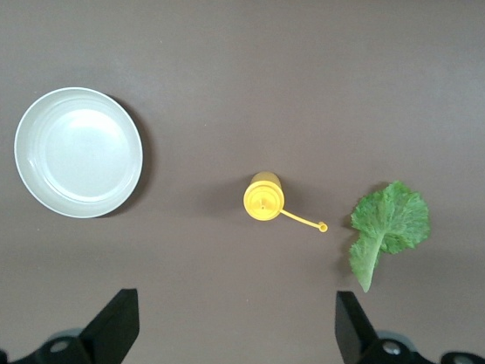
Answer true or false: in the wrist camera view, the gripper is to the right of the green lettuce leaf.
false
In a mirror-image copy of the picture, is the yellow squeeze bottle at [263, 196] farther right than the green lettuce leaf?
yes
